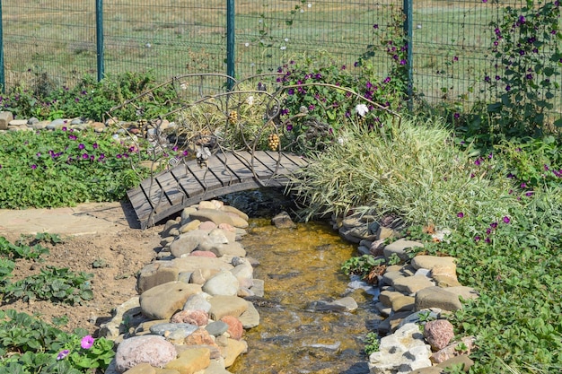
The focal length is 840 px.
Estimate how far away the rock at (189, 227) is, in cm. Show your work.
Edges: (178, 229), (201, 222)
Physical span ≈ 19.2 cm
Apparent span = √((201 - 178)² + (229 - 222)²) = 24 px
Distance = focal length · physical span / apparent span = 840 · 19.2 / 24 = 672.0 cm
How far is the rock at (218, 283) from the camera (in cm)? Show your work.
Edges: (202, 287), (239, 287)
Physical span ≈ 25.0 cm
Apparent span = 239 - 202 = 37 px
Distance = focal length · physical span / apparent span = 840 · 25.0 / 37 = 567.6 cm
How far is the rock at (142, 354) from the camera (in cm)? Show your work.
Edges: (114, 357), (176, 349)
Physical span ≈ 33.3 cm
Apparent span = √((176 - 114)² + (357 - 349)²) = 63 px
Distance = focal length · physical span / apparent span = 840 · 33.3 / 63 = 444.0 cm
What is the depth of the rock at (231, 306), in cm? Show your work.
Edges: (210, 307), (247, 307)
Physical span ≈ 23.4 cm
Apparent span = 247 - 210 = 37 px
Distance = focal length · physical span / apparent span = 840 · 23.4 / 37 = 531.2 cm
